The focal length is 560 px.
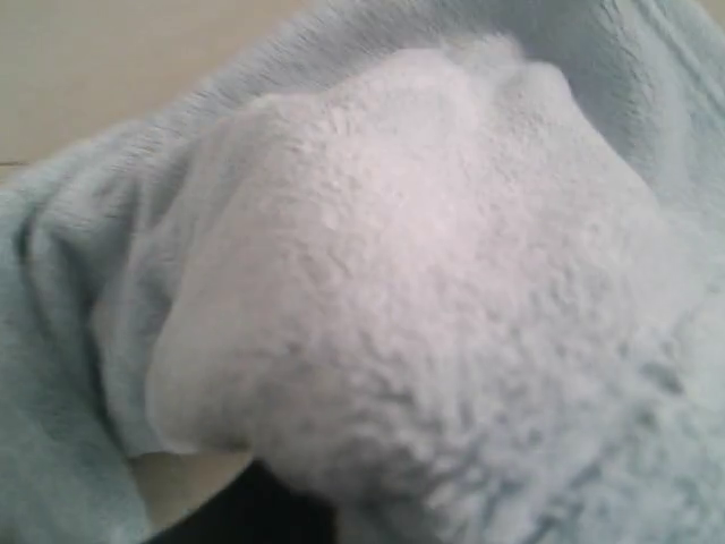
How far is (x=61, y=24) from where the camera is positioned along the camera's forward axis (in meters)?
0.280

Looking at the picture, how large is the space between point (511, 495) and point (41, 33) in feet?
1.022

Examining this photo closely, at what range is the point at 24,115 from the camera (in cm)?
27.9

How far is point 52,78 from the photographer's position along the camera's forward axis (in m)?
0.277

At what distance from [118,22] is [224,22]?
0.056 metres

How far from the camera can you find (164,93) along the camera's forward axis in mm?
262

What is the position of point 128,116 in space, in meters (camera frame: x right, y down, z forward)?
(-0.109, -0.063, 0.265)

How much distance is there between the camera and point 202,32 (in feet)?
0.855

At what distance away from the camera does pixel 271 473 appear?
0.073m

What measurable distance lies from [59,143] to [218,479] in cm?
17.5

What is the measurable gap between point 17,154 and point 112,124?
0.054m

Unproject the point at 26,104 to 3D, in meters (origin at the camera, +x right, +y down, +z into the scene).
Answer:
(-0.166, -0.072, 0.280)

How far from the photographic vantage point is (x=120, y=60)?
269mm

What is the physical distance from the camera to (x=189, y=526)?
0.061 metres

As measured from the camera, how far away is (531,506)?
67 millimetres

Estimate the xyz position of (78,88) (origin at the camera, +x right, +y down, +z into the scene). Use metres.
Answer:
(-0.137, -0.078, 0.273)
